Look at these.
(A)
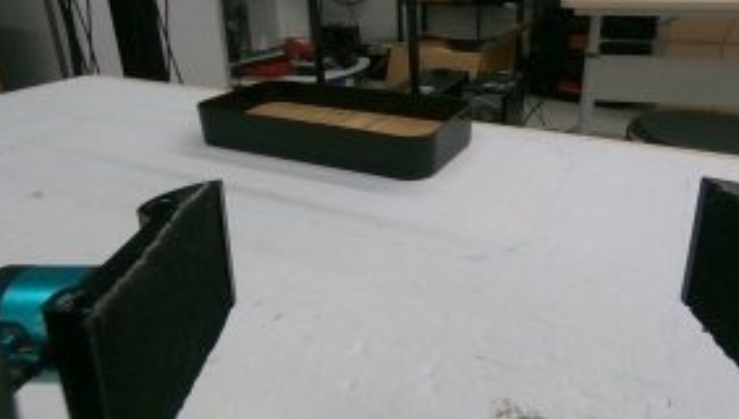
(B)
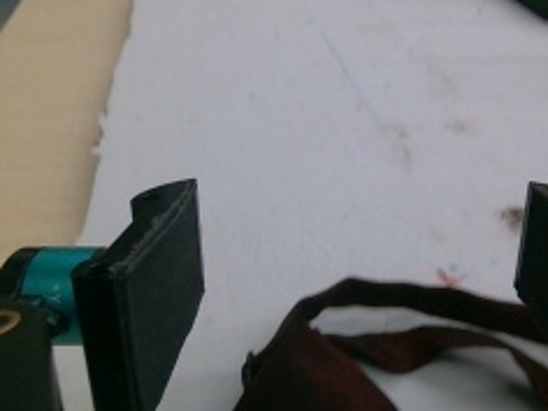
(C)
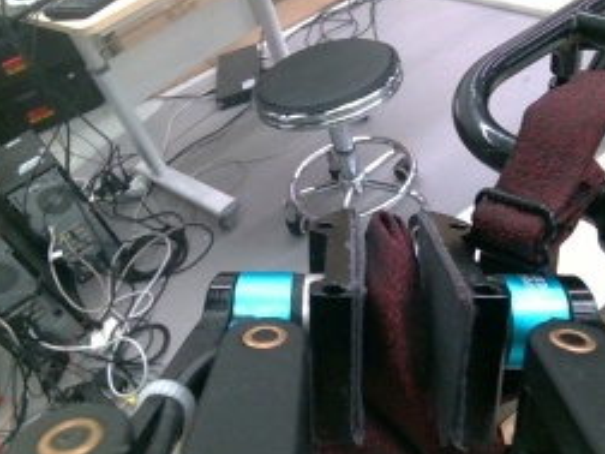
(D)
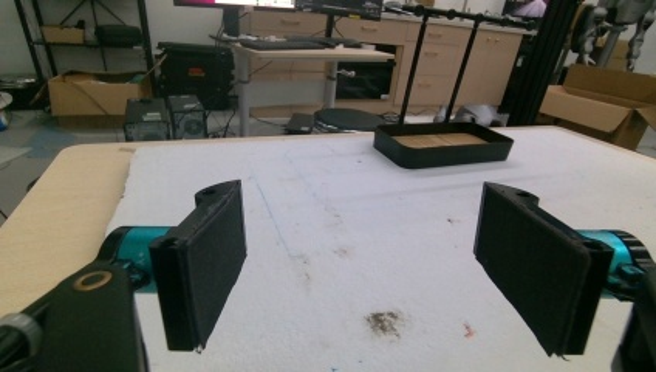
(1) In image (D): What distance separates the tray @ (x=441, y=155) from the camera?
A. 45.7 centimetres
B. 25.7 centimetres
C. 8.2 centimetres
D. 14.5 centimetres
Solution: A
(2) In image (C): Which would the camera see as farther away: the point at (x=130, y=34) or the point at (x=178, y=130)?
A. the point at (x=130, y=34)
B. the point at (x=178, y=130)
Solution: B
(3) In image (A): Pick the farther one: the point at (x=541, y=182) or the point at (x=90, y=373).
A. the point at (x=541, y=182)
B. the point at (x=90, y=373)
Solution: A
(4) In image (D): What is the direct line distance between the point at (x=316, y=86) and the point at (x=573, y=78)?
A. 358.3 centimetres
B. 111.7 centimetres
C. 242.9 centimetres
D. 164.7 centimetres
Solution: D
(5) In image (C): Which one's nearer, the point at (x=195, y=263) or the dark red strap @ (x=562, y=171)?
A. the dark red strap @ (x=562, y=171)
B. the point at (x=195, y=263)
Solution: A
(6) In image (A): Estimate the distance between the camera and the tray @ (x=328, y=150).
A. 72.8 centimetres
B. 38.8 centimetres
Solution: B
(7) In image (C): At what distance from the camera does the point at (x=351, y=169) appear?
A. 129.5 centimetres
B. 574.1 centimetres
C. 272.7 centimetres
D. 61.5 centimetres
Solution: A
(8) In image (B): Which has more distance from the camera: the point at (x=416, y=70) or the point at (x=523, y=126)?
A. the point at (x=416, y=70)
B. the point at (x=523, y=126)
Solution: A
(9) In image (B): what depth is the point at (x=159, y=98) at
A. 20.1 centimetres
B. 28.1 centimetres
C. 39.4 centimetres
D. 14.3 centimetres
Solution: B
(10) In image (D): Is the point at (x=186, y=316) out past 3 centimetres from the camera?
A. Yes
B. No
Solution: A
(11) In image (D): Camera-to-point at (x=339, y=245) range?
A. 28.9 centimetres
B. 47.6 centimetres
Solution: A
